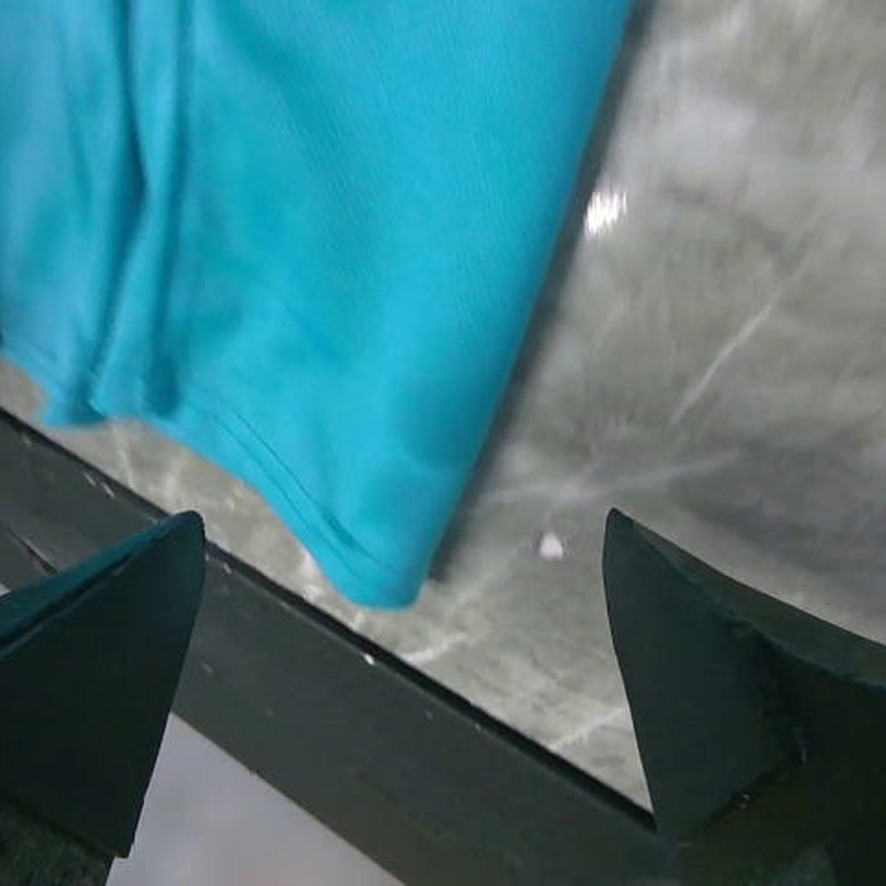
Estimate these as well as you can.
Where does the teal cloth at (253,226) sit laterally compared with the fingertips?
Left 3.9cm.
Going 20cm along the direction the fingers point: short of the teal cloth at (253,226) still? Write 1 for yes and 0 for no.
0
